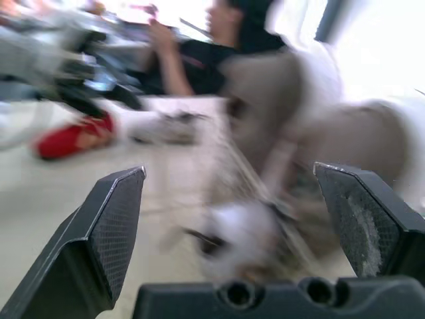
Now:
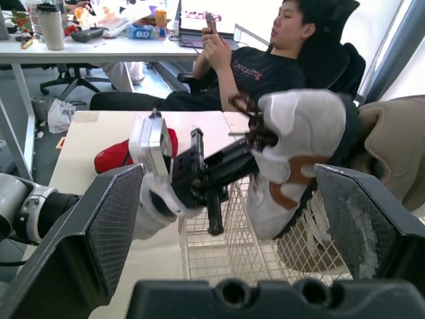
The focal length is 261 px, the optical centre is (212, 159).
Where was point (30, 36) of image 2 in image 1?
out of view
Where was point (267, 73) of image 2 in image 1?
[208, 61]
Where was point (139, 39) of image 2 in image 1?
hidden
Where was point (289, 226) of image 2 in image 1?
moved
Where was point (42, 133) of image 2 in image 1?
out of view
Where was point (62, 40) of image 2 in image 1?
out of view
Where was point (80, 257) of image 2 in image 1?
on the gripper
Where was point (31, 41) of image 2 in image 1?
out of view
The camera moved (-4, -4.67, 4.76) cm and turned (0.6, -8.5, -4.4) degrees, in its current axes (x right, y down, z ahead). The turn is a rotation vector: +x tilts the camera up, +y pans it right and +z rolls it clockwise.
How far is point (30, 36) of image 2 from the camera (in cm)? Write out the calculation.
Same point in image 1: out of view, so can't triangulate
Depth: about 109.5 cm
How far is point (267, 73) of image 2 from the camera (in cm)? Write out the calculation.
Same point in image 1: (208, 61)
Lens distortion: small
Without the rotation = (208, 61) rotated by (-0.6, 8.5, 4.4) degrees = (254, 65)
Parallax in x = 254 - 267 = -13 px
Pixels from centre = 254 - 212 = 42 px
Depth = (focal length * move right - pixels from centre * move ahead) / parallax = (261 * (-4) - 42 * 4.76) / (-13) = (-1044 - 199.92) / (-13) = -1243.92 / (-13) = 95.7 cm
